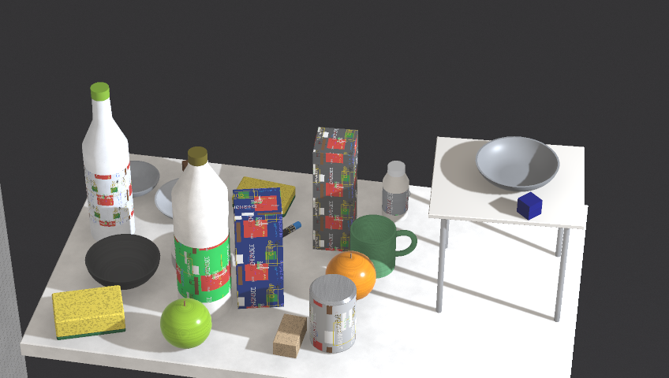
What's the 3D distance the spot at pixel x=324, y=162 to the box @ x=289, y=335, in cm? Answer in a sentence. The actual distance between the spot at pixel x=324, y=162 and the box @ x=289, y=335 is close to 30 cm.
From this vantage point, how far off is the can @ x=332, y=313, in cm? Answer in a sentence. The scene depth at the can @ x=332, y=313 is 275 cm.
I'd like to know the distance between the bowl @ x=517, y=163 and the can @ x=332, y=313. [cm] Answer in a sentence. The 3D distance between the bowl @ x=517, y=163 and the can @ x=332, y=313 comes to 39 cm.
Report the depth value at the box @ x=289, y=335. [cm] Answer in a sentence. Relative to the camera, the box @ x=289, y=335 sits at a depth of 280 cm.
